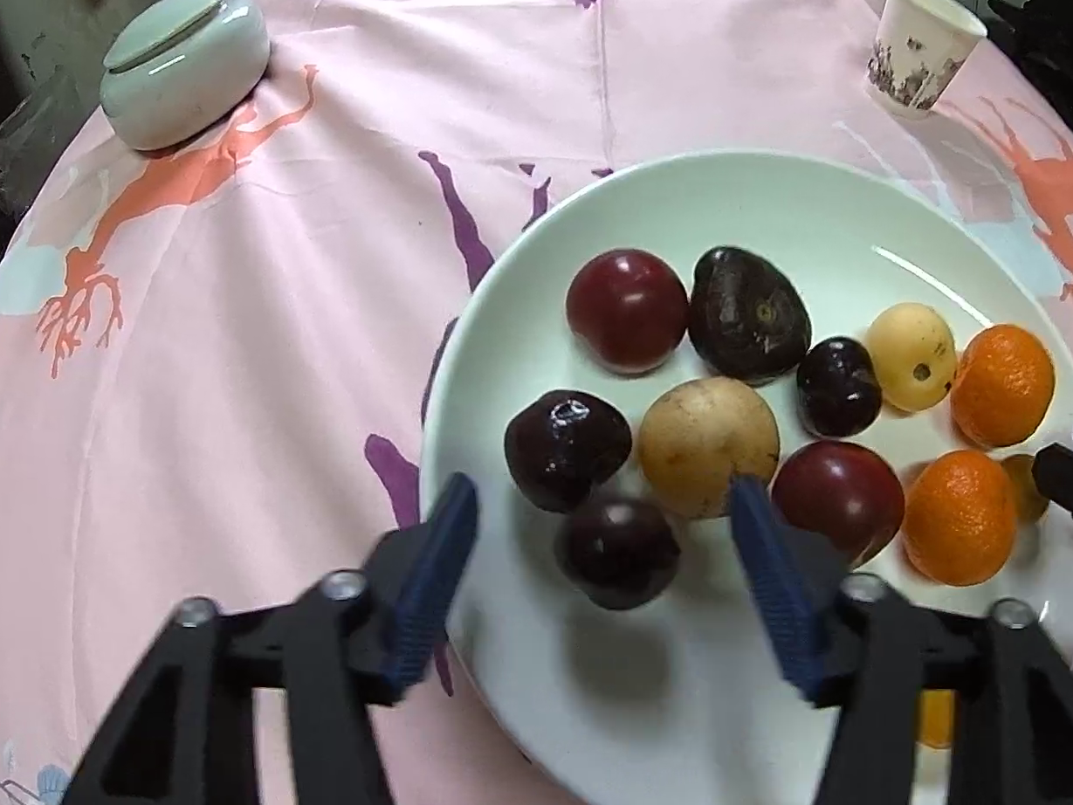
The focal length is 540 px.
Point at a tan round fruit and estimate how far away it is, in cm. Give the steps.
Position in the image: (707, 445)
Edge pixels: (650, 486), (765, 401)
Span in the image = sqrt((765 - 650)**2 + (486 - 401)**2) = 143 px
Physical span ~ 4.0 cm
Depth = focal length * physical span / span in the image = 540 * 4.0 / 143 = 15.1 cm
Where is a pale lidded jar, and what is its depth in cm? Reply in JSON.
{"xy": [182, 65], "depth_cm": 22.5}
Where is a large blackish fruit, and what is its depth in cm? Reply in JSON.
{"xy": [749, 314], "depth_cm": 16.8}
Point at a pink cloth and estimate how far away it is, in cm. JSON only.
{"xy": [270, 333], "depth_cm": 18.9}
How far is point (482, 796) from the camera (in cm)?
11.5
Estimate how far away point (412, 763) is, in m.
0.118
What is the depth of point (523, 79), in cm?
28.7
